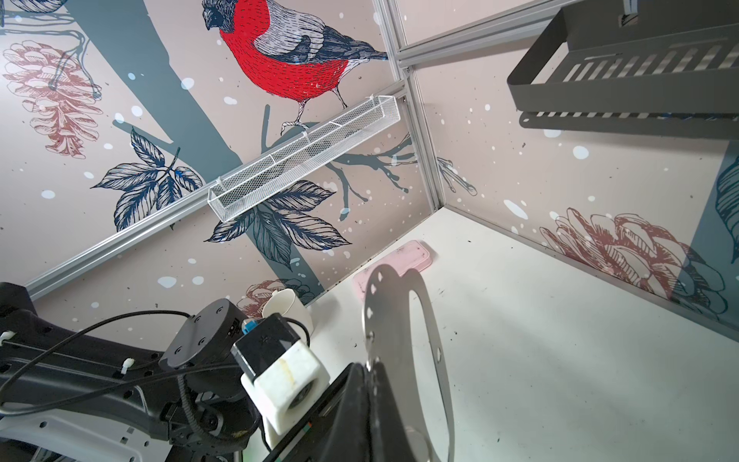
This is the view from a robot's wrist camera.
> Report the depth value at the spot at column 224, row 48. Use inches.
20.4 in
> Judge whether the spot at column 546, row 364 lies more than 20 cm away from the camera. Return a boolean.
true
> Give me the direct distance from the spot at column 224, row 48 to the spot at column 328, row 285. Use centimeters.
60.8 cm
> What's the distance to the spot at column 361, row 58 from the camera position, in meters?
0.636 m
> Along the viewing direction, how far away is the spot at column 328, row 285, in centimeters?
81.7 cm
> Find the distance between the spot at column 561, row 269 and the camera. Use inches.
20.5 in
